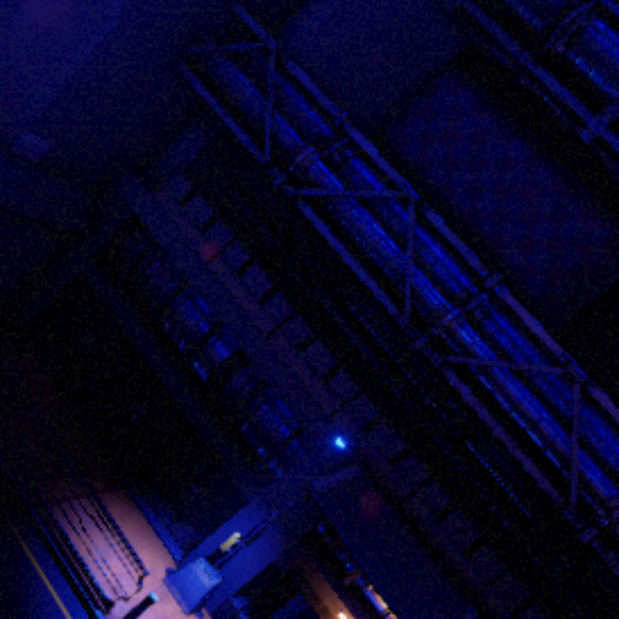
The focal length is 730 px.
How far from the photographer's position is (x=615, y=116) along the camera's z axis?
18.1 metres

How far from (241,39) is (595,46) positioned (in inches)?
346

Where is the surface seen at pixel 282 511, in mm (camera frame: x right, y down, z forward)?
(-677, 4857, 17006)

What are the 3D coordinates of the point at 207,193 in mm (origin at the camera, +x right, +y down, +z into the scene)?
(-2959, -3236, 20901)

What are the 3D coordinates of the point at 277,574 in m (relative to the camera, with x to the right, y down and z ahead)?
(-0.83, 6.75, 17.90)

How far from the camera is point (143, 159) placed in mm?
20356

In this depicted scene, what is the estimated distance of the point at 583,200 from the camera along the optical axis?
767 inches

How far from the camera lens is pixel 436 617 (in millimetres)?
13016

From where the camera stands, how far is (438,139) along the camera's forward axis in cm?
2087

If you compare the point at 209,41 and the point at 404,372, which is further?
the point at 209,41

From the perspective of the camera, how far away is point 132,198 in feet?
64.8

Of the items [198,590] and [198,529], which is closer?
[198,590]

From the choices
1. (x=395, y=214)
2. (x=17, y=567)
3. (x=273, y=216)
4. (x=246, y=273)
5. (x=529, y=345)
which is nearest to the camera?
(x=17, y=567)

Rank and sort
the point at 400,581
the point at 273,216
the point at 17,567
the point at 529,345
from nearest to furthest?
the point at 400,581, the point at 17,567, the point at 529,345, the point at 273,216

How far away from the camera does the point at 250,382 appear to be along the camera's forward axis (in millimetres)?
18531

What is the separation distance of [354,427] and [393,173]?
19.4ft

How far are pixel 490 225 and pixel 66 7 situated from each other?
1183 centimetres

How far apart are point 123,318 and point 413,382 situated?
7891 millimetres

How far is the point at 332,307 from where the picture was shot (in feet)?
62.6

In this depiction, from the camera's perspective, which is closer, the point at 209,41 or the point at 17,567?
the point at 17,567

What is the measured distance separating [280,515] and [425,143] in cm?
1106

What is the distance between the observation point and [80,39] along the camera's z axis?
16250 millimetres

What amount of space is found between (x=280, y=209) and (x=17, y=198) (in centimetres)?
668
